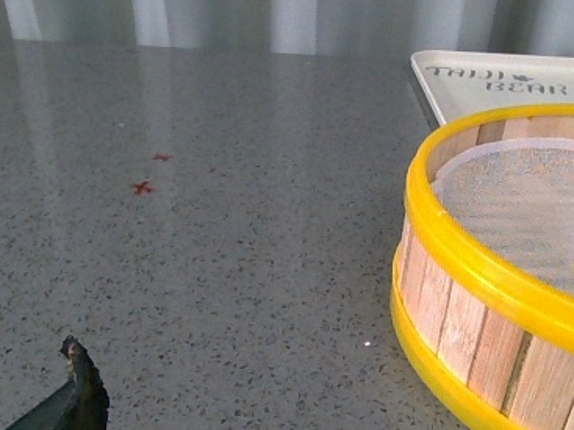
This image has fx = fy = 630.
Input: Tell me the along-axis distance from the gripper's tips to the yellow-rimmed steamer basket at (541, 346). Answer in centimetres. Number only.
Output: 7.5
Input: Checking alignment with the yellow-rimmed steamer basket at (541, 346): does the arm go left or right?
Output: right
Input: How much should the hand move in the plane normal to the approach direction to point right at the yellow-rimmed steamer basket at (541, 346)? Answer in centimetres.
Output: right 6.4, down 4.9
